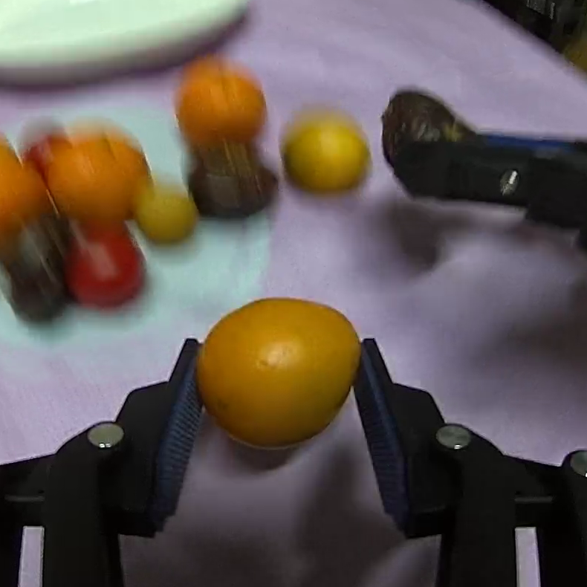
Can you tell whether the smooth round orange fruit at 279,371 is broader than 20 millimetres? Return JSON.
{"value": true}

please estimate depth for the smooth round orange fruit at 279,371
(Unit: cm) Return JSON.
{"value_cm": 9.4}

